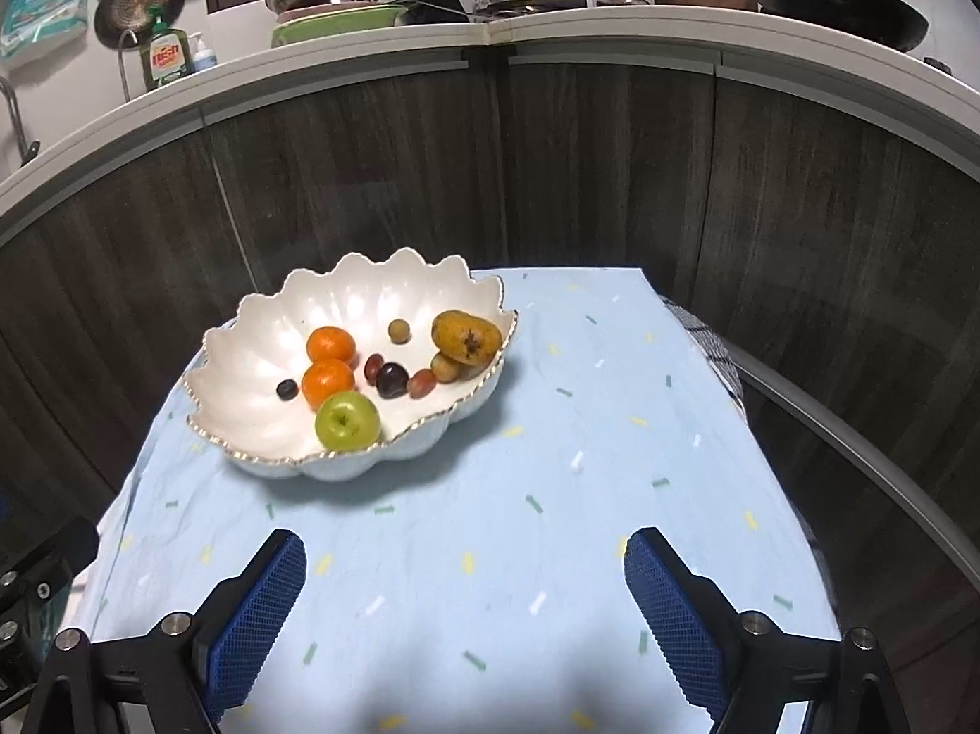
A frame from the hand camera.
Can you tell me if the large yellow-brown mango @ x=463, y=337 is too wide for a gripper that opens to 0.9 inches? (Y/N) Y.
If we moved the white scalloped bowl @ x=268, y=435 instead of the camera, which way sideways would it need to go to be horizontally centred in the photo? Right.
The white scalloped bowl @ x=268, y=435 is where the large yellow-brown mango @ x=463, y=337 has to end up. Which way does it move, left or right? Left.
